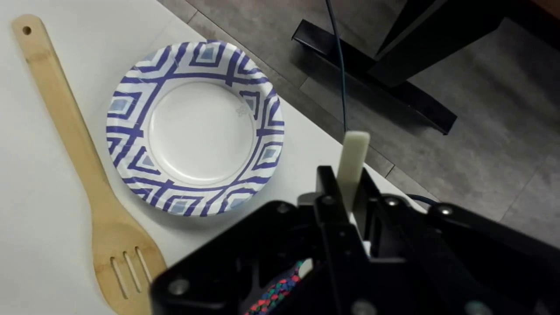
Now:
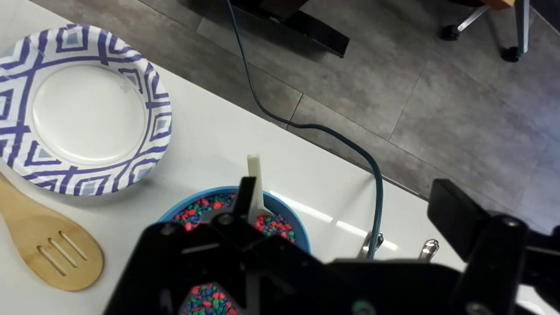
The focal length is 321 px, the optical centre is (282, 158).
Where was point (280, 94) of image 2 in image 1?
[370, 161]
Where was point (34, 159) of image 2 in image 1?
[138, 164]
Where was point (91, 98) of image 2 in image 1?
[206, 115]
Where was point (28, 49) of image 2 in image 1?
[166, 57]
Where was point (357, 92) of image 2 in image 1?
[457, 175]
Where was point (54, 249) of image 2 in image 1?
[125, 265]
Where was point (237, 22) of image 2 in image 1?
[340, 85]
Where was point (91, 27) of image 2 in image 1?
[228, 44]
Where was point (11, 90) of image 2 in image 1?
[140, 93]
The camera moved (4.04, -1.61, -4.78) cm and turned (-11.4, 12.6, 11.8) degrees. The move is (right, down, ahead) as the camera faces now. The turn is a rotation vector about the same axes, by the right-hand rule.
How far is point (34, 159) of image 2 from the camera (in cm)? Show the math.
In image 1: (138, 164)
Lens distortion: small
Corrected for the turn = (138, 164) rotated by (11.4, -12.6, -11.8) degrees = (39, 138)
Parallax in y = 138 - 159 = -21 px
Pixels from centre = 138 - 158 = -20 px
Depth = (focal length * move down - pixels from centre * move ahead) / parallax = (321 * (-1.61) - (-20) * (-4.78)) / (-21) = (-516.81 - 95.6) / (-21) = -612.41 / (-21) = 29.2 cm
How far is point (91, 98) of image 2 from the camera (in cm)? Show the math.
In image 1: (206, 115)
Lens distortion: small
Corrected for the turn = (206, 115) rotated by (11.4, -12.6, -11.8) degrees = (105, 68)
Parallax in y = 68 - 98 = -30 px
Pixels from centre = 68 - 158 = -90 px
Depth = (focal length * move down - pixels from centre * move ahead) / parallax = (321 * (-1.61) - (-90) * (-4.78)) / (-30) = (-516.81 - 430.2) / (-30) = -947.01 / (-30) = 31.6 cm
